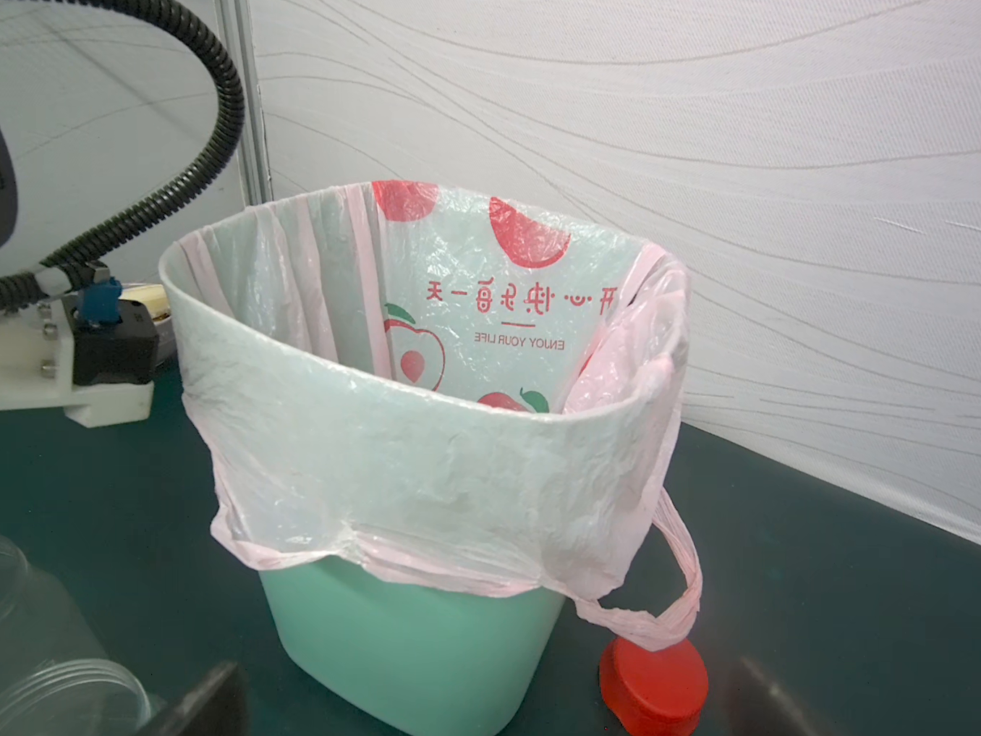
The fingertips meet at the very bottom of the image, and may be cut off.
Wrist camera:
1. Would you say the red lid near 652,682 is left or right of the gripper?
Right
2. Is the mint-green bin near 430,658 within a radius of 13 centimetres around the gripper fingertips? Yes or no?
No
3. I need the approach-axis distance from the fingertips to the red lid near 652,682. In centimetres, please. Round it. Say it as you would aloud.
Sixteen centimetres
